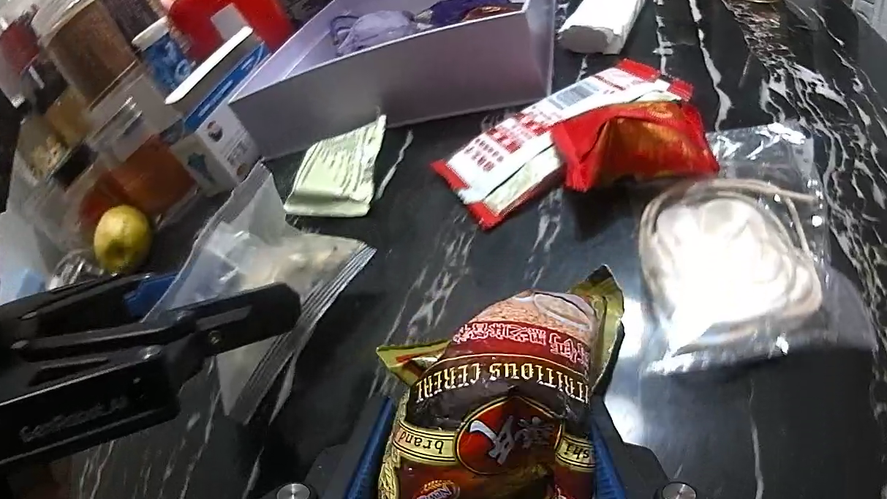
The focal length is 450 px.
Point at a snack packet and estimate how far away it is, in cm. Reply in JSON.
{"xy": [493, 413], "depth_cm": 8.9}
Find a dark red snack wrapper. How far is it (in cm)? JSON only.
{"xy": [640, 139], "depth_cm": 16.1}
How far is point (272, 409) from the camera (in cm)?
17.1
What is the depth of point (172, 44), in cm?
25.6
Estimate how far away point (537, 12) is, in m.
0.234
